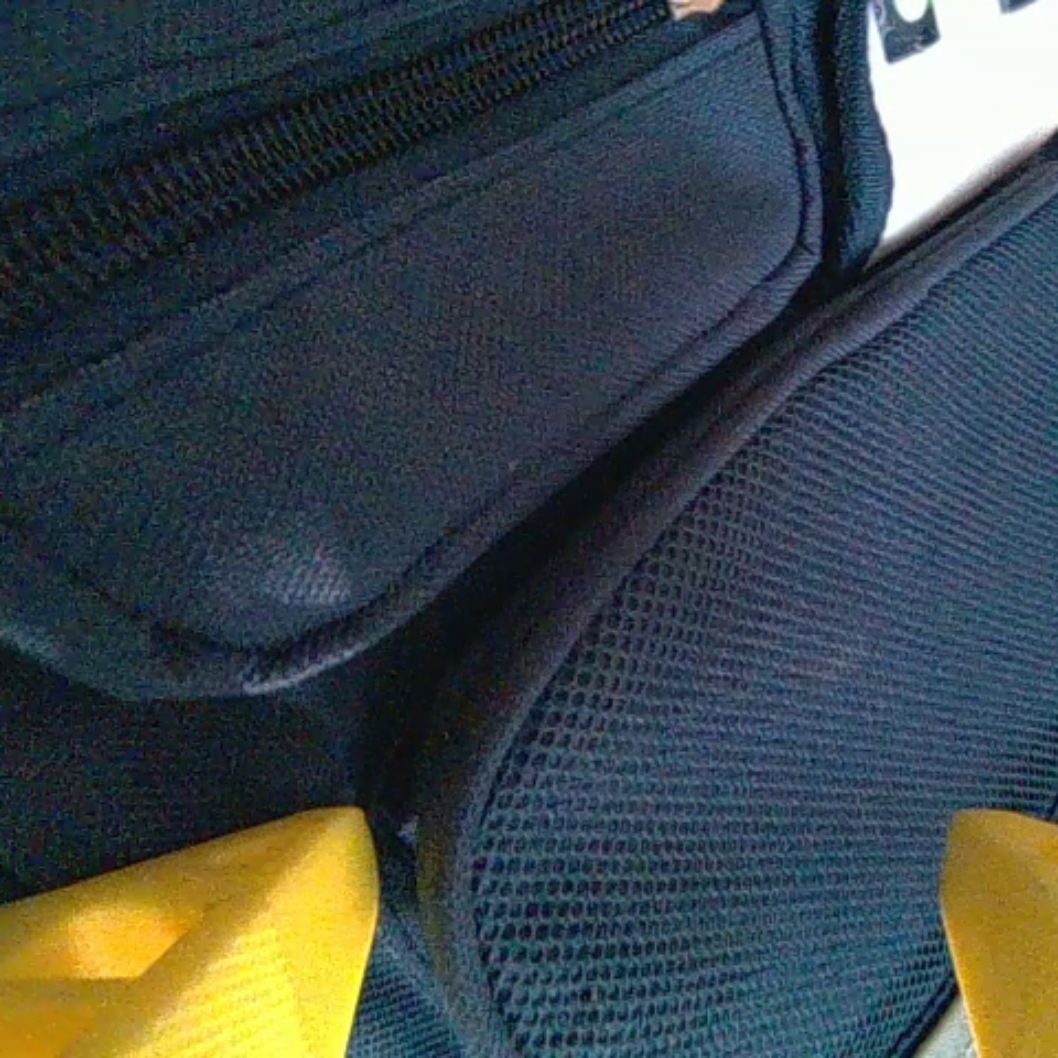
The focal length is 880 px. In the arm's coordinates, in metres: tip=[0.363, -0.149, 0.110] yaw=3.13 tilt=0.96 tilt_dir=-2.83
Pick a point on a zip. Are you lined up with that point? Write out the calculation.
Zip: pixel (25, 265)
Going straight down, the gripper lands at: (592, 826)
Error right in the picture ≈ -0.043 m
Error up in the picture ≈ 0.059 m
Picture right, in the arm's axes = (cos(yaw), sin(yaw)) = (cos(3.13), sin(3.13)) = (-1.000, 0.012)
Picture up, in the arm's axes = (-sin(yaw), cos(yaw)) = (-0.012, -1.000)
Move = error right × picture right + error up × picture up = -0.043 × (-1.000, 0.012) + 0.059 × (-0.012, -1.000) = (0.042, -0.060) m
New position = tip + move = (0.363, -0.149) + (0.042, -0.060) = (0.405, -0.209) m
Distance to move = √(0.042² + (-0.060)²) = 0.073 m
Lined up (within 0.02 m)? 0.073 ≥ 0.02, so no
